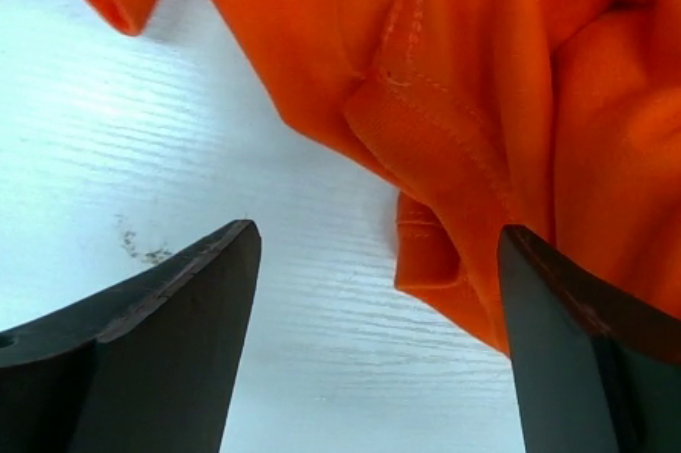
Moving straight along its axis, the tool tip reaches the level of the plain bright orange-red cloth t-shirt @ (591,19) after 0.046 meters.
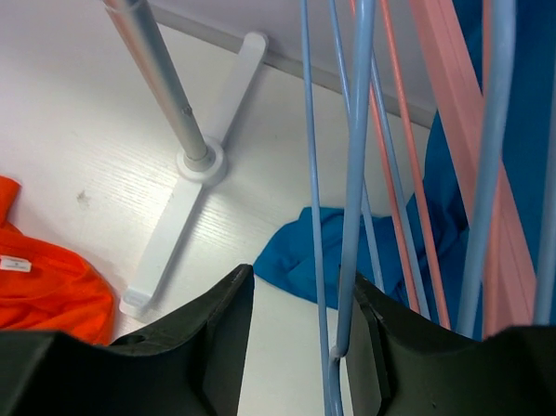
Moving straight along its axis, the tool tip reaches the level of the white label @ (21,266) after 0.131 meters.
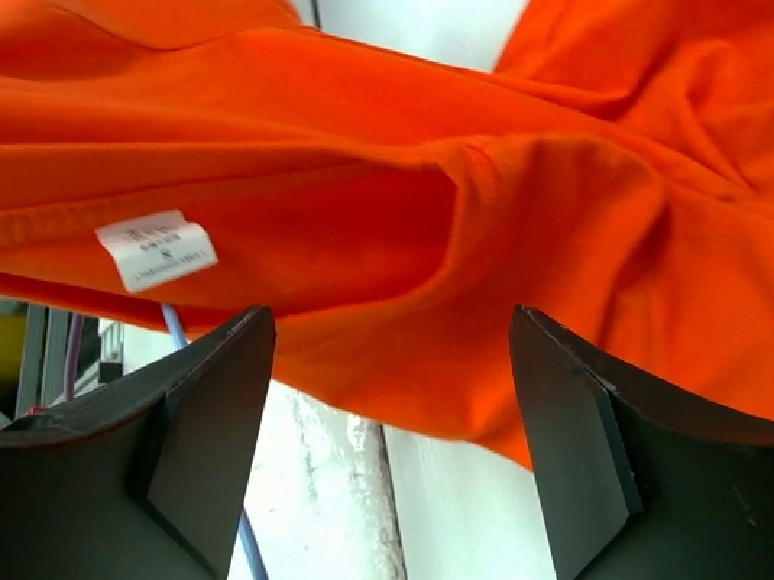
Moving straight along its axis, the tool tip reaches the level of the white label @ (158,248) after 0.018 meters.
